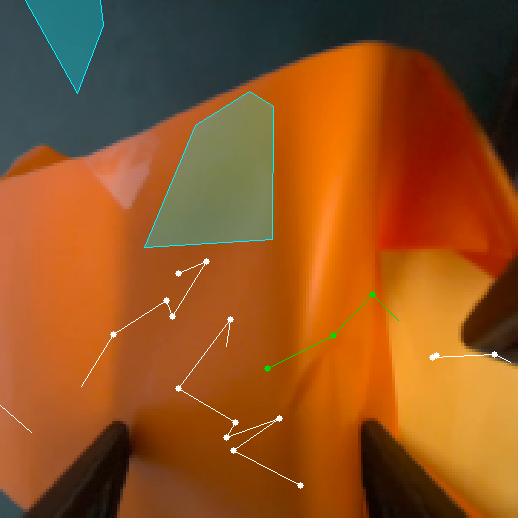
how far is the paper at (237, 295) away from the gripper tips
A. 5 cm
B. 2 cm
A
